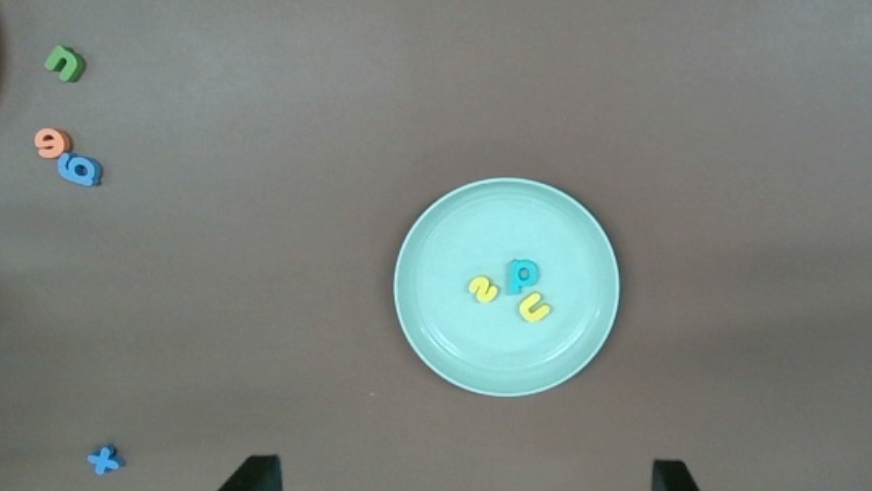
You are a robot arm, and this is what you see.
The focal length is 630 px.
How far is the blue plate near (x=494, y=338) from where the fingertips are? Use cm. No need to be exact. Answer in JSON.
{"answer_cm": 42}
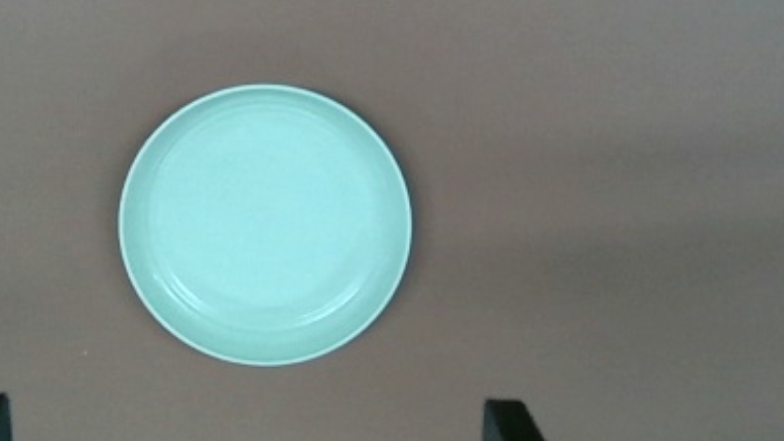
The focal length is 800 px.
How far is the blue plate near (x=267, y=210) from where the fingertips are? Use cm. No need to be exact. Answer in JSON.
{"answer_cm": 40}
